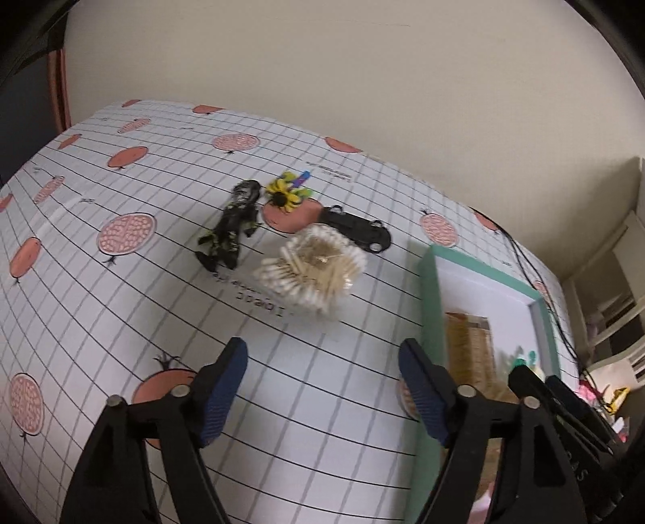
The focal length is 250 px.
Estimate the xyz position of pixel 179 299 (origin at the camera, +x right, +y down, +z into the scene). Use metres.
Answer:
(-0.112, 0.017, 0.172)

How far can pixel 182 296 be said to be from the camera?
174mm

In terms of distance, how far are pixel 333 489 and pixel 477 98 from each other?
525 mm

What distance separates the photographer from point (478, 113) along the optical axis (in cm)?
28.5

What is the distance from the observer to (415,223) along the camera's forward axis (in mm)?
300

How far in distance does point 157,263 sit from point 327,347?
6.35 inches

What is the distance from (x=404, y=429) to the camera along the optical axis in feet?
0.517

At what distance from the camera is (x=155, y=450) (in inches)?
4.21

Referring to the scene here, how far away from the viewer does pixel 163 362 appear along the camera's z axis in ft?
0.470

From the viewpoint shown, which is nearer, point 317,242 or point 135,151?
point 317,242

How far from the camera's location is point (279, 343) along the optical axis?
6.91 inches

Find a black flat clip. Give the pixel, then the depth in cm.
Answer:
[357,228], 22.7 cm

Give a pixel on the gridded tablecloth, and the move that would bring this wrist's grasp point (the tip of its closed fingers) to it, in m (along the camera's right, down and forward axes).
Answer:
(121,306), offset (-0.163, -0.011, 0.022)

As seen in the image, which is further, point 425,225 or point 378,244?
point 425,225

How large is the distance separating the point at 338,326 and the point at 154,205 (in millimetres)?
228

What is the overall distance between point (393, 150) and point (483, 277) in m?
0.263

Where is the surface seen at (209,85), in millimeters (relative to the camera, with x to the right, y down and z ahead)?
(-234, -403, 362)

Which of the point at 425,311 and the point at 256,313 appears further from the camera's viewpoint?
the point at 425,311

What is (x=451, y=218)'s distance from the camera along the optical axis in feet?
1.100

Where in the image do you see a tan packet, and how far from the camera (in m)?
(472,343), 0.185 m
